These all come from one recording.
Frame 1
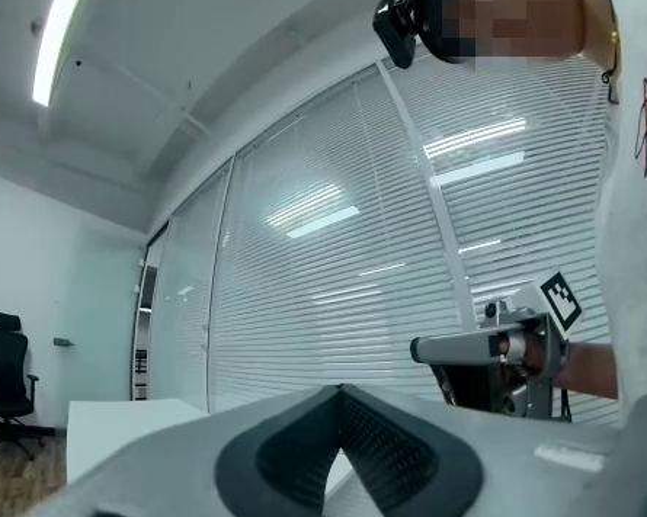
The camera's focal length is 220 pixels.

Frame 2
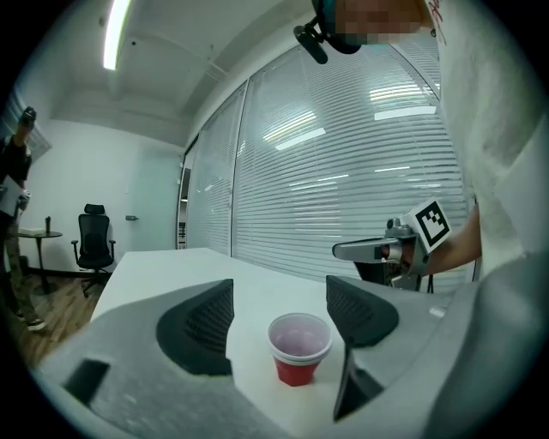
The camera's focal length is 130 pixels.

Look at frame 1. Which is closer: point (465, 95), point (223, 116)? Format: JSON {"value": "point (465, 95)"}
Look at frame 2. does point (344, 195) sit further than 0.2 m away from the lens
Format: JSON {"value": true}
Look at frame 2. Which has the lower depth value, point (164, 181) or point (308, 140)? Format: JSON {"value": "point (308, 140)"}
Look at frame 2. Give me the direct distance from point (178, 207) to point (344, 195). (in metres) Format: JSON {"value_m": 2.72}
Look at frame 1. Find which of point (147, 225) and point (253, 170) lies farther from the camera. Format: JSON {"value": "point (147, 225)"}
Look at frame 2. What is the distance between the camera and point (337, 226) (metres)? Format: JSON {"value_m": 0.44}
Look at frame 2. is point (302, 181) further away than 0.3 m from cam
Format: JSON {"value": true}
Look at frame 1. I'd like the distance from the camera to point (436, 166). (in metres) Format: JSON {"value_m": 0.64}
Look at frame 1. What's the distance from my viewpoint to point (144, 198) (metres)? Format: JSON {"value_m": 2.68}
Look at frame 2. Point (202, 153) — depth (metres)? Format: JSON {"value_m": 1.34}
